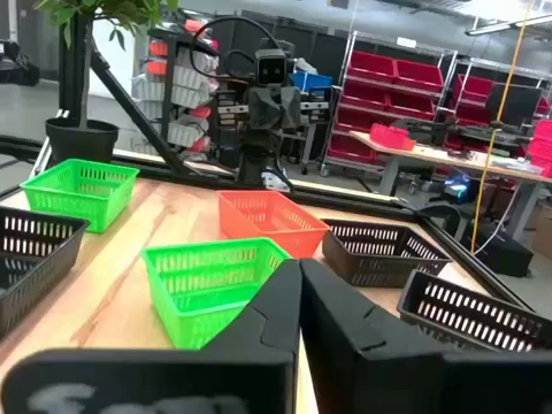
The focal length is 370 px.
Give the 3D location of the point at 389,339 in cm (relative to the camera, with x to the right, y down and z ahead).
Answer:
(1.8, 2.2, 6.1)

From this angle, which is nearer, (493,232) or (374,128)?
(374,128)

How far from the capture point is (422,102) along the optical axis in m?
4.110

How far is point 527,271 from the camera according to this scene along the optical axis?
276.9cm

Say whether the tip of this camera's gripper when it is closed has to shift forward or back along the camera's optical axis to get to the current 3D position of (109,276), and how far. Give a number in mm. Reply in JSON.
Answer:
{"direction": "forward", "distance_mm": 288}

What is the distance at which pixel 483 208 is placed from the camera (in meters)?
3.528

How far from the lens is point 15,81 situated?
847 millimetres

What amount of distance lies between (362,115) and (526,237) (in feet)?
6.526

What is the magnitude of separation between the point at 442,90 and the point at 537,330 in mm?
4093

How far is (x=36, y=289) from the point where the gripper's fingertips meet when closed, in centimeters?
30.2

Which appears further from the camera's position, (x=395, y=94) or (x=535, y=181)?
(x=395, y=94)

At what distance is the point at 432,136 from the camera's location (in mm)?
3107

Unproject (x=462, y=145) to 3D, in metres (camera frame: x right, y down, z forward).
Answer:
(1.699, -0.561, 3.451)

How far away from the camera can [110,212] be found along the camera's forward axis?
490 millimetres

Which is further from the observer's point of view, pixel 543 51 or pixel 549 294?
pixel 543 51

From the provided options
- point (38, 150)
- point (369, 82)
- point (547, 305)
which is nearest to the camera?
point (38, 150)

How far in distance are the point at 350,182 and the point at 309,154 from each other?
572mm

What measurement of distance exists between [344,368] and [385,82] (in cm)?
430.5

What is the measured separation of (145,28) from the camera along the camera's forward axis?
0.622 m

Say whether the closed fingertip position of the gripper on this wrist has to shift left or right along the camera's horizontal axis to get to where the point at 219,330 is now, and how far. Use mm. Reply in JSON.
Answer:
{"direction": "left", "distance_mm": 53}

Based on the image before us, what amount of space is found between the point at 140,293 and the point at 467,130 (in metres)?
3.601

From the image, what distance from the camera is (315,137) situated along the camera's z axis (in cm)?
436.2

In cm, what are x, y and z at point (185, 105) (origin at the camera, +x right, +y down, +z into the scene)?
(-63.2, -71.0, 257.7)

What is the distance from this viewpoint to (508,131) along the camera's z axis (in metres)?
3.219

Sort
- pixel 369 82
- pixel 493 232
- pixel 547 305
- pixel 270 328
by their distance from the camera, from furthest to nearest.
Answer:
pixel 369 82
pixel 493 232
pixel 547 305
pixel 270 328

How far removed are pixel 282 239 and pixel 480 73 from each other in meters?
4.433

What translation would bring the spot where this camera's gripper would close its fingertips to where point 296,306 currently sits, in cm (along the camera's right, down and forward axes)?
(-0.2, 0.0, -3.5)
